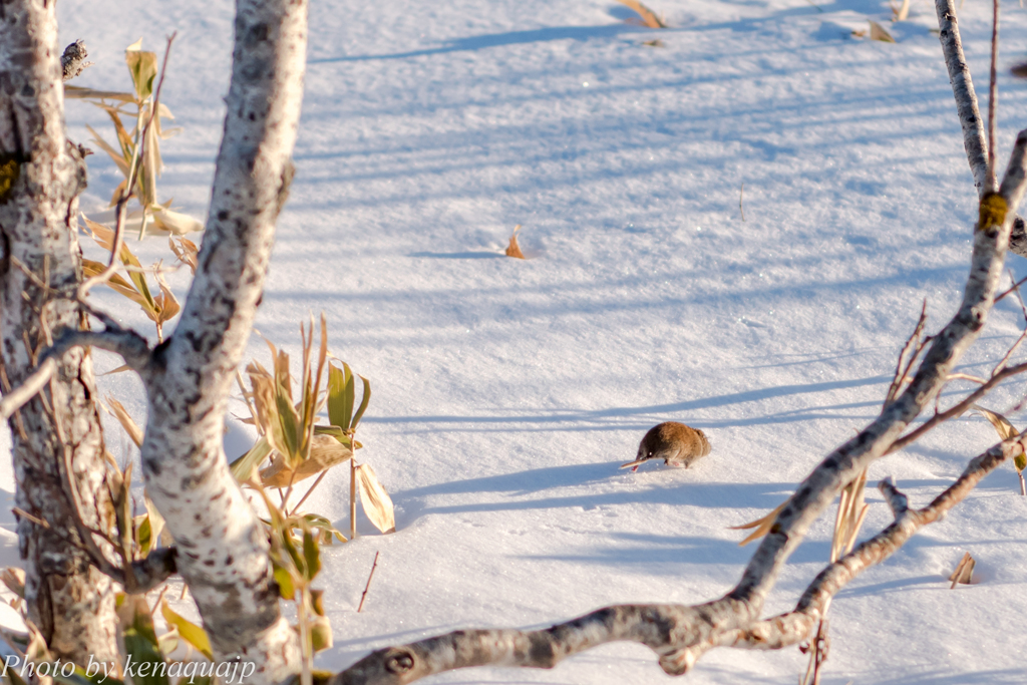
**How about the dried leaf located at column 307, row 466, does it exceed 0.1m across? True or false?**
false

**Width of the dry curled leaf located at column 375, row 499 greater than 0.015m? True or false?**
true

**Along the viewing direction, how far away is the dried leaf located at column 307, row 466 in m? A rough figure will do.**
1.4m

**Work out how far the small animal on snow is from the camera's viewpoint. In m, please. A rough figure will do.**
1.6m

